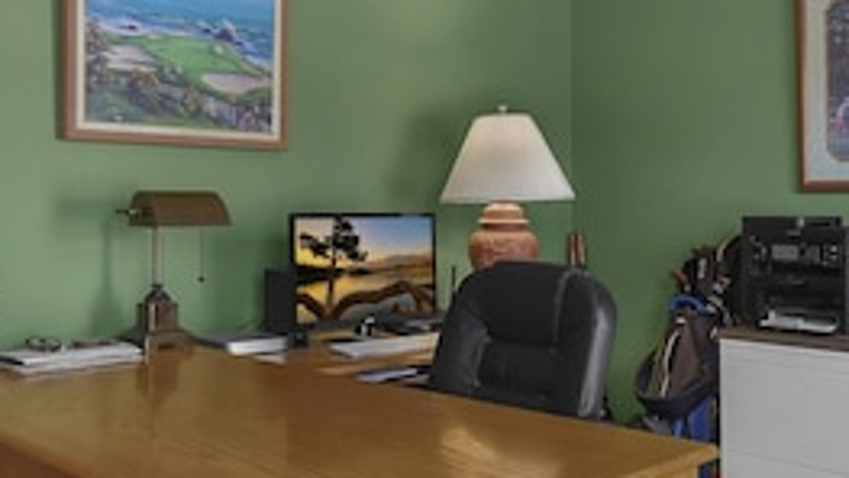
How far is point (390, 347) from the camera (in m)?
2.939
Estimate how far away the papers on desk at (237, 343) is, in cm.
277.7
